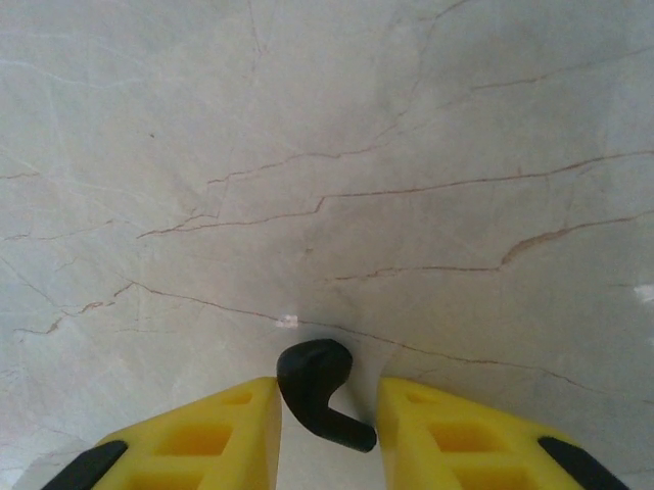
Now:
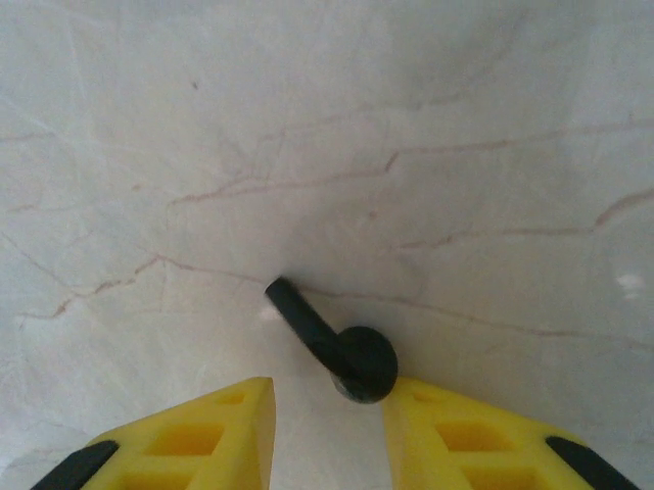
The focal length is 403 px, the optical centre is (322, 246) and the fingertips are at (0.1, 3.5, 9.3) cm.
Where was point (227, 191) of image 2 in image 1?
[186, 227]
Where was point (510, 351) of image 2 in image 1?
[440, 377]
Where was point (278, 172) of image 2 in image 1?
[226, 211]
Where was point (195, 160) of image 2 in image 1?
[157, 199]
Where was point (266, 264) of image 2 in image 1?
[223, 291]
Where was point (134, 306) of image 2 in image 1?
[115, 325]
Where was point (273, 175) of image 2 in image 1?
[222, 213]
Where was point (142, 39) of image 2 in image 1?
[106, 96]
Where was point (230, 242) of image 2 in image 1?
[191, 271]
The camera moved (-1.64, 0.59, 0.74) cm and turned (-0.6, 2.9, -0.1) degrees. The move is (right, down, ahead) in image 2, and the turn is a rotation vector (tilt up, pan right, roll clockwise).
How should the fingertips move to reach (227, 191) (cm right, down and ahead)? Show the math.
Same point in image 1: (186, 227)
Lens distortion: small
Without the rotation = (186, 227) rotated by (0.6, -2.9, 0.1) degrees = (163, 222)
Disparity in x = 163 − 227 = -64 px
Pixels from centre = 163 − 322 = -159 px
Depth = (focal length × move right − pixels from centre × move ahead) ÷ disparity = (403 × (-1.64) − (-159) × 0.74) ÷ (-64) = (-660.92 − (-117.66)) ÷ (-64) = -543.26 ÷ (-64) = 8.5 cm
Right of the camera = (x − centre x) × depth ÷ focal length = (227 − 322) × 8.5 ÷ 403 = -2.0 cm
Down from the camera = (y − centre y) × depth ÷ focal length = (191 − 246) × 8.5 ÷ 403 = -1.2 cm
Offset = (right, down, depth) − fingertips = (-2.0, -1.2, 8.5) − (0.1, 3.5, 9.3) = (-2.1, -4.7, -0.8) cm
Between the fingers? no
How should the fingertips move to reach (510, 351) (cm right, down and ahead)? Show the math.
Same point in image 1: (440, 377)
Lens distortion: small
Without the rotation = (440, 377) rotated by (0.6, -2.9, 0.1) degrees = (418, 371)
Disparity in x = 418 − 510 = -92 px
Pixels from centre = 418 − 322 = 96 px
Depth = (focal length × move right − pixels from centre × move ahead) ÷ disparity = (403 × (-1.64) − 96 × 0.74) ÷ (-92) = (-660.92 − 71.04) ÷ (-92) = -731.96 ÷ (-92) = 8.0 cm
Right of the camera = (x − centre x) × depth ÷ focal length = (510 − 322) × 8.0 ÷ 403 = 3.7 cm
Down from the camera = (y − centre y) × depth ÷ focal length = (351 − 246) × 8.0 ÷ 403 = 2.1 cm
Offset = (right, down, depth) − fingertips = (3.7, 2.1, 8.0) − (0.1, 3.5, 9.3) = (3.6, -1.4, -1.3) cm
Between the fingers? maybe
